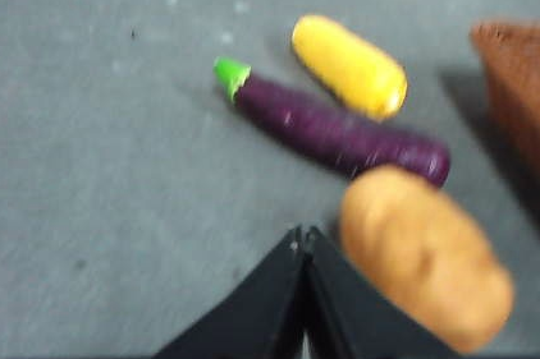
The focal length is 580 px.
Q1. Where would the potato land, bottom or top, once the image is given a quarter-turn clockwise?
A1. bottom

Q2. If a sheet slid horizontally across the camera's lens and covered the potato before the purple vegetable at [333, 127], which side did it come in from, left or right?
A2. right

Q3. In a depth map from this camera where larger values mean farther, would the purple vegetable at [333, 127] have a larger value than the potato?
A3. yes

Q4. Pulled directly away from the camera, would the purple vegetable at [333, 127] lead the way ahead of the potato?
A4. yes

